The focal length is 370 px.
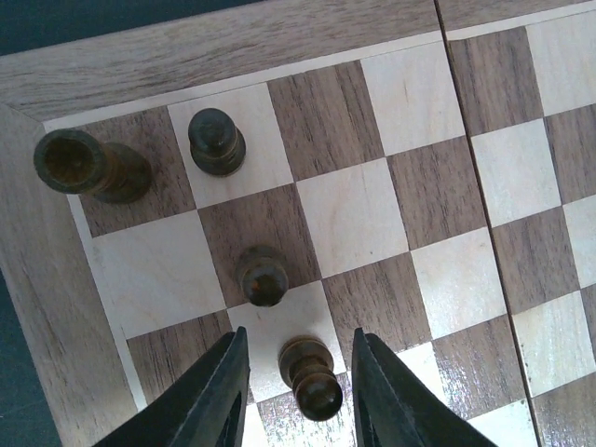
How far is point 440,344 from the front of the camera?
11.9 cm

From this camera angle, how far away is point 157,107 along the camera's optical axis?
103mm

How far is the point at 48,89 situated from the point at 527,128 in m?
0.15

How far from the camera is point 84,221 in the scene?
0.333ft

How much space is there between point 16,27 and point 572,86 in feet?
0.61

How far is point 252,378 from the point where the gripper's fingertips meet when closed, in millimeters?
25

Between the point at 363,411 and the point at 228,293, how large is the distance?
0.05 metres

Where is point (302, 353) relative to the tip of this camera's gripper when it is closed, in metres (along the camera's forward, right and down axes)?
(0.010, 0.000, 0.004)

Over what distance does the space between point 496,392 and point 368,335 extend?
6.9 cm

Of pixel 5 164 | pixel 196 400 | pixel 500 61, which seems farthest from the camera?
pixel 500 61

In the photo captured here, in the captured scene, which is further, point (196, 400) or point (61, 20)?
point (61, 20)

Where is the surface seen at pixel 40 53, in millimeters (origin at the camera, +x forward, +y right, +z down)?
(98, -70, -47)

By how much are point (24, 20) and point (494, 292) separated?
17.9cm

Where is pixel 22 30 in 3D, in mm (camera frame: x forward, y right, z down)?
(118, -90, -64)

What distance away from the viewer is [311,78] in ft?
0.36

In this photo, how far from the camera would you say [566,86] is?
12.2 cm

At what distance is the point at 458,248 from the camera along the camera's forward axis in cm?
11.9

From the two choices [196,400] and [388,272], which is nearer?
[196,400]

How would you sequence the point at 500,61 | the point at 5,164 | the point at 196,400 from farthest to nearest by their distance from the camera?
the point at 500,61 > the point at 5,164 > the point at 196,400

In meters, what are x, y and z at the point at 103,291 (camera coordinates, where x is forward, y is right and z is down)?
(0.103, -0.055, 0.018)

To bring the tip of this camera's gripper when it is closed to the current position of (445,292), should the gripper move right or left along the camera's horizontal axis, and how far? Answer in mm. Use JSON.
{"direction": "right", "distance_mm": 47}

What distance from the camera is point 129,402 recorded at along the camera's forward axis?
105 millimetres

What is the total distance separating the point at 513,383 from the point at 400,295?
5.3 centimetres

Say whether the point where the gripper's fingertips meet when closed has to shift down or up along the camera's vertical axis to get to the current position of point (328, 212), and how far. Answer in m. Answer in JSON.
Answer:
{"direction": "up", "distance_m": 0.037}

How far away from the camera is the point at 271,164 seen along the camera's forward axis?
0.11 meters

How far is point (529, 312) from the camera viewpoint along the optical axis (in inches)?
4.87
